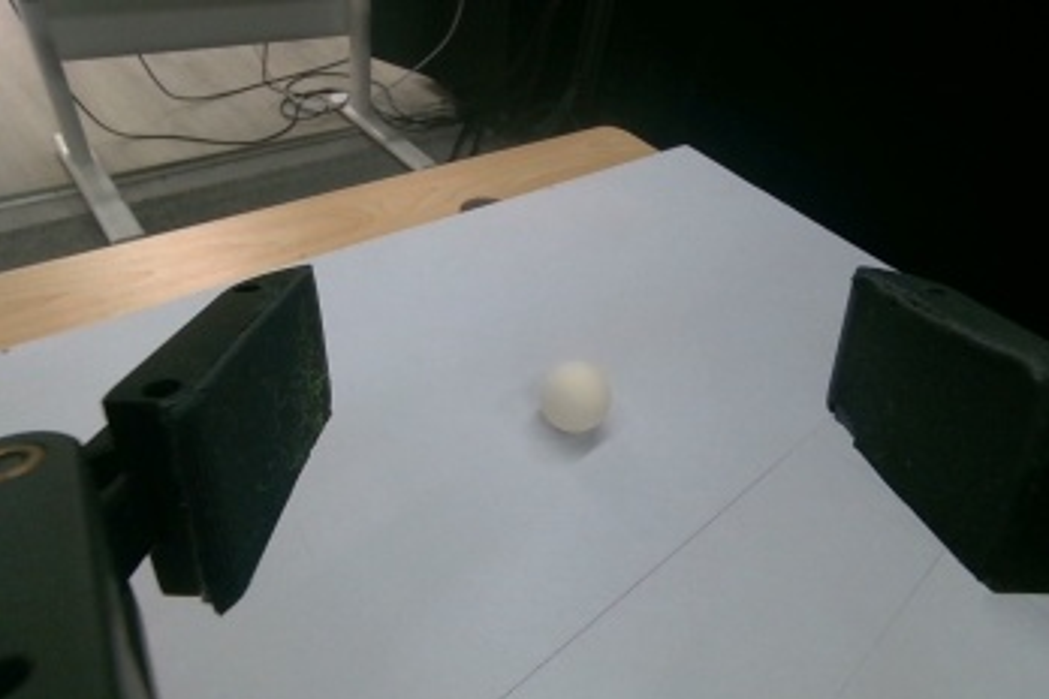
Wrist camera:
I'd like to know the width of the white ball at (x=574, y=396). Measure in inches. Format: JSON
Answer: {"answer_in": 1.5}
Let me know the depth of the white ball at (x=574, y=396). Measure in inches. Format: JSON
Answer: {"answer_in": 13.8}
